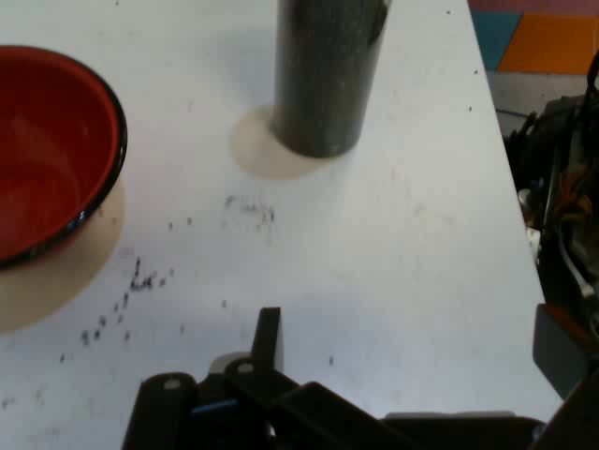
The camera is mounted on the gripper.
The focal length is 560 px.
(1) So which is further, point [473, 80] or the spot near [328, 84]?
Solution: Point [473, 80]
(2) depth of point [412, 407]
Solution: ~12.3 inches
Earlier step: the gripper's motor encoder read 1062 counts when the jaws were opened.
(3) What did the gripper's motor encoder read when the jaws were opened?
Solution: The encoder read 1062 counts when the jaws were opened.
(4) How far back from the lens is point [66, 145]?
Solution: ~14.8 inches
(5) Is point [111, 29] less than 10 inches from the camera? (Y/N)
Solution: N
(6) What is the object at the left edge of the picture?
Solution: A red bowl with a black rim
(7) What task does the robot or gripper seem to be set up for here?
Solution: It seems to be set up for handling the items on a white tabletop.
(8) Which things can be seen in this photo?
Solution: Bowl, grey cylinder, white table, black gripper, cables
